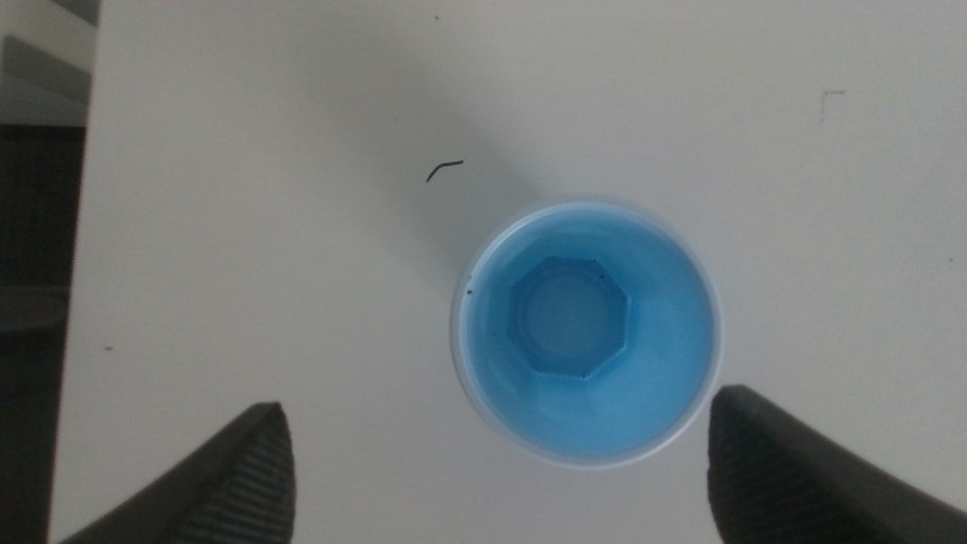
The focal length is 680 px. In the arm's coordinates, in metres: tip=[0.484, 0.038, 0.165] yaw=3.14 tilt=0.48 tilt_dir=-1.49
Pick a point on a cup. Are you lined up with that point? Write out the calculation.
Cup: pixel (586, 333)
Spot straight below the gripper: (515, 406)
Gap right in the picture ~ 0.026 m
Gap up in the picture ~ 0.018 m
Picture right, in the arm's axes = (cos(yaw), sin(yaw)) = (cos(3.14), sin(3.14)) = (-1.000, 0.002)
Picture up, in the arm's axes = (-sin(yaw), cos(yaw)) = (-0.002, -1.000)
Move = gap right * picture right + gap up * picture up = 0.026 * (-1.000, 0.002) + 0.018 * (-0.002, -1.000) = (-0.026, -0.018) m
Goal = tip + move = (0.484, 0.038) + (-0.026, -0.018) = (0.458, 0.020) m
Distance to move = sqrt((-0.026)**2 + (-0.018)**2) = 0.032 m
Lined up (within 0.02 m)? 0.032 >= 0.02, so no
